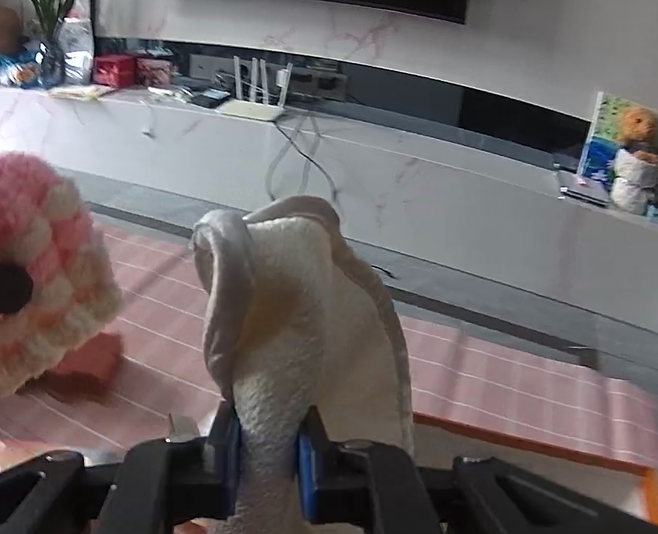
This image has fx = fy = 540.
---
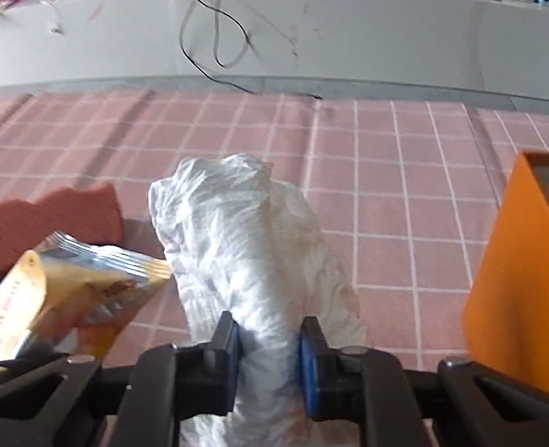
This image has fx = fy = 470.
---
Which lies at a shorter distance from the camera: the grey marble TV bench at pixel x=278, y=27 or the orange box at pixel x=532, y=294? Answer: The orange box
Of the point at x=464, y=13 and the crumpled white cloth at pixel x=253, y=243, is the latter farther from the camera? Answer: Nope
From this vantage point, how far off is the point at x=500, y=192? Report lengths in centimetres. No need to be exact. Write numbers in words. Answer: Thirty-five centimetres
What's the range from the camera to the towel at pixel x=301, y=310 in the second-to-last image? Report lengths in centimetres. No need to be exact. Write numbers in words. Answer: Thirteen centimetres
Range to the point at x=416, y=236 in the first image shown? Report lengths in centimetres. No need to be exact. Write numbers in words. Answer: One hundred fifty-eight centimetres
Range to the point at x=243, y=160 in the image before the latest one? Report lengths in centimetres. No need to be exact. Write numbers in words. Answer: One hundred sixty-six centimetres
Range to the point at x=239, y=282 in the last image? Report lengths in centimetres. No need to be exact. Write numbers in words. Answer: Thirteen centimetres
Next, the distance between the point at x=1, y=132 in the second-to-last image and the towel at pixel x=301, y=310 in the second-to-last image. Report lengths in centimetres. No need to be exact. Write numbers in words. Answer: Two hundred thirty-nine centimetres
